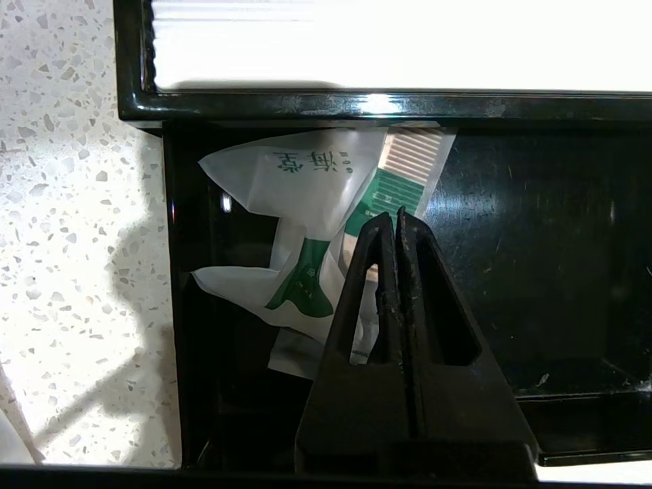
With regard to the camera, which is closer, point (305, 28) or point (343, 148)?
point (305, 28)

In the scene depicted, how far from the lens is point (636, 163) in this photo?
0.178 metres

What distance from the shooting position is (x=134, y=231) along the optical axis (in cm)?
19.2

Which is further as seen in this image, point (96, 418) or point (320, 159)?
point (96, 418)

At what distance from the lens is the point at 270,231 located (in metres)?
0.183

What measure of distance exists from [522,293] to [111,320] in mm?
176

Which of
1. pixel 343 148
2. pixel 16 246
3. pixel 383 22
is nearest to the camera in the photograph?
pixel 383 22

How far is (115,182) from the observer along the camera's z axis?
0.191 metres

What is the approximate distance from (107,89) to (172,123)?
74 millimetres

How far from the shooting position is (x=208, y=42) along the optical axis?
13.1 cm

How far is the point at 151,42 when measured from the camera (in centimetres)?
13.0

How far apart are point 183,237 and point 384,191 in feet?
0.251

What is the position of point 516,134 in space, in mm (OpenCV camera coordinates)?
(78, -45, 177)

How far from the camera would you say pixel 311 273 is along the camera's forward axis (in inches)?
6.71

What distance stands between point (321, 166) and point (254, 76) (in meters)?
0.043

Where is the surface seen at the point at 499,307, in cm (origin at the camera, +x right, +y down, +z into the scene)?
(7.4, 2.7, 18.4)

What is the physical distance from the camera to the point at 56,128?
189 mm

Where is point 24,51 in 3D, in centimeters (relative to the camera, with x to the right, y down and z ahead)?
(-12.1, -7.8, 18.7)

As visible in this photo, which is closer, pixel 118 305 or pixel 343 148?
pixel 343 148

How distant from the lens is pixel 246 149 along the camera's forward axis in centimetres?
16.4

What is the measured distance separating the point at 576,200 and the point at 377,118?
0.104 m

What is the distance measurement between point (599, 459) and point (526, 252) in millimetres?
81

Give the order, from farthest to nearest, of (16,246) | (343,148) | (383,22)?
(16,246) → (343,148) → (383,22)
